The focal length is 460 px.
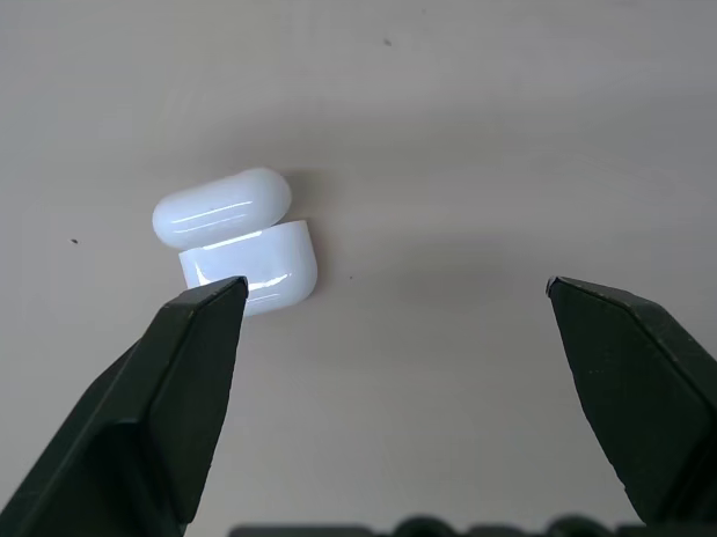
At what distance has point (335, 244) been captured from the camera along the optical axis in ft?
0.56

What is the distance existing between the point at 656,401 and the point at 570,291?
0.098 ft

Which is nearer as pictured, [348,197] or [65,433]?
[65,433]

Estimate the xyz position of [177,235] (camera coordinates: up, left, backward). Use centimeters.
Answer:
(1.1, 6.2, -15.5)

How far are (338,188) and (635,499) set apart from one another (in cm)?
12.9

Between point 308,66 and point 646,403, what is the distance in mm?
151

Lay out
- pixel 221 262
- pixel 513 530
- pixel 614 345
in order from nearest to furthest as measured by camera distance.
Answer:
pixel 513 530, pixel 614 345, pixel 221 262

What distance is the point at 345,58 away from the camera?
0.17 m

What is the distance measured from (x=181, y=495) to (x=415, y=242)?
11.7 cm

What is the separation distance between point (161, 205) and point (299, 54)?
0.246 feet

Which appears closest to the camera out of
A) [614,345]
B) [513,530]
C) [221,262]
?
[513,530]

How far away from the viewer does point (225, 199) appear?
0.15 metres

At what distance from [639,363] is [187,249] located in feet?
0.46

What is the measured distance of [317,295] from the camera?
0.564 ft

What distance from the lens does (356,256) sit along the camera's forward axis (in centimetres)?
17.0

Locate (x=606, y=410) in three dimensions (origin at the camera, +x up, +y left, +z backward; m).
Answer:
(-0.026, -0.045, -0.082)

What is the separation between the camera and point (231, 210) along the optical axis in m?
0.15

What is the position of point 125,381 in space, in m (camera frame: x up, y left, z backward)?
(-0.016, 0.032, -0.063)

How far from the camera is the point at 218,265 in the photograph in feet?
0.52

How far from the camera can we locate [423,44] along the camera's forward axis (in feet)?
0.54

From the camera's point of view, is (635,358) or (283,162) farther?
(283,162)

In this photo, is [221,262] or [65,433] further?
[221,262]

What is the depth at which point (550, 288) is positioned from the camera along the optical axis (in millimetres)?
105
